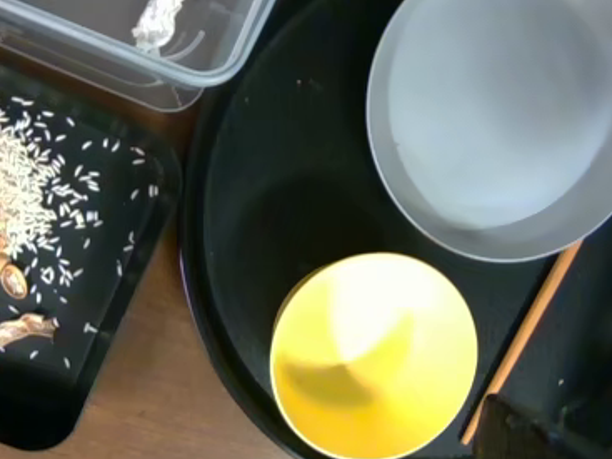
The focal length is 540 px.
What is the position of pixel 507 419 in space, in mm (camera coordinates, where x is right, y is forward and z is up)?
(32, 92, -30)

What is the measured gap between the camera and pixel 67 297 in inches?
11.91

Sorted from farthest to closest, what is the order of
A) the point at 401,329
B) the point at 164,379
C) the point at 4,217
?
1. the point at 401,329
2. the point at 164,379
3. the point at 4,217

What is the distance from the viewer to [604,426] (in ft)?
1.319

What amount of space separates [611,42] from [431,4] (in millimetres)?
119

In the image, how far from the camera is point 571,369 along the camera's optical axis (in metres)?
0.400

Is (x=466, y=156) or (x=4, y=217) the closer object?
(x=4, y=217)

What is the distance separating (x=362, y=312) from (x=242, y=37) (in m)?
0.195

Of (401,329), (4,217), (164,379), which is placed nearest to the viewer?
(4,217)

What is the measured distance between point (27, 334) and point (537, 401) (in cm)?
33.9

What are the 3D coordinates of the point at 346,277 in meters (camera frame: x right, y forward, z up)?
(0.023, 0.339, -0.030)

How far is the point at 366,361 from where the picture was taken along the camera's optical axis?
1.169 ft

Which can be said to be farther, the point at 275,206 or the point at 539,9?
the point at 539,9

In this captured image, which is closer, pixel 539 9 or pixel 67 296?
pixel 67 296

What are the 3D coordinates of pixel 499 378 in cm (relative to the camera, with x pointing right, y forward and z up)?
(12.6, 38.1, -9.9)

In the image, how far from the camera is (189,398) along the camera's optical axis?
0.333 metres

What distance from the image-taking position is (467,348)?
0.322m

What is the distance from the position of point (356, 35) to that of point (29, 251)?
0.234 meters

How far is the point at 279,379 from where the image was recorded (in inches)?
12.54

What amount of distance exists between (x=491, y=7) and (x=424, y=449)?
0.943 ft

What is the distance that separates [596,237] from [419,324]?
0.141 meters

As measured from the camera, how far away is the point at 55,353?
0.997ft

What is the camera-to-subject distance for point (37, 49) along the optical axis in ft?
0.924
